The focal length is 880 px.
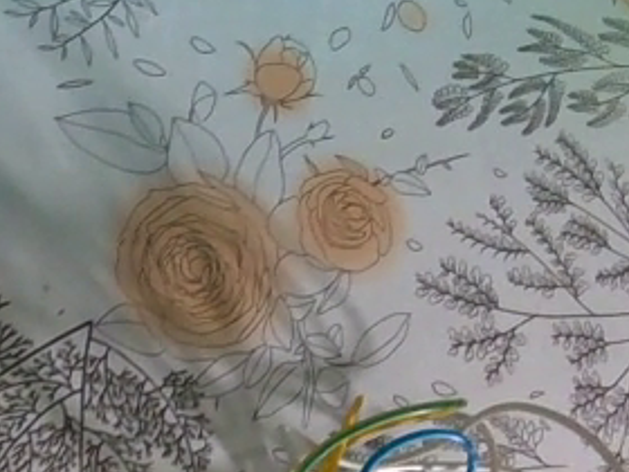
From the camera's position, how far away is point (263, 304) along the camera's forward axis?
201mm

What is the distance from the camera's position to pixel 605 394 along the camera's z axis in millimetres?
244

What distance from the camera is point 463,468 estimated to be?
215 mm

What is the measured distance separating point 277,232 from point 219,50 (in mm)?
47

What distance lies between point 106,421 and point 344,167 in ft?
0.290

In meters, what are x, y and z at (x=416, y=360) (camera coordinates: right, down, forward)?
(0.025, 0.031, 0.217)

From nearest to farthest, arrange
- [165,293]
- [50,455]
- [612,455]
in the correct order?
[50,455] < [165,293] < [612,455]

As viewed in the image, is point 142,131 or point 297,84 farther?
point 297,84

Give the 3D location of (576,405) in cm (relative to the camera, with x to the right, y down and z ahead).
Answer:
(6.9, 4.5, 23.8)

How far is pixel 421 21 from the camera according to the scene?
250 millimetres

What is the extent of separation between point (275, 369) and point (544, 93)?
122 millimetres

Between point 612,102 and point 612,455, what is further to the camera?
point 612,102

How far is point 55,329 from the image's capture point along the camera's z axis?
6.92 inches

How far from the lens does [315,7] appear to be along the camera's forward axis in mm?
234

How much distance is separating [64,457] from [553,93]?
0.175 m

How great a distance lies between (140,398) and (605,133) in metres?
0.165

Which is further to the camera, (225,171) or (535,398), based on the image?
(535,398)

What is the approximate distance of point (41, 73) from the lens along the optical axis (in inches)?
7.53

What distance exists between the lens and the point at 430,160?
23.7cm

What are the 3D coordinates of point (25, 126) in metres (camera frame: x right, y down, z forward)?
(-0.062, -0.024, 0.186)

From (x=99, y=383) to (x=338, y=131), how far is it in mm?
90

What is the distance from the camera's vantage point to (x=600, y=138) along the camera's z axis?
0.890ft

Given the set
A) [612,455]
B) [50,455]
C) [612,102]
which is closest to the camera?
[50,455]
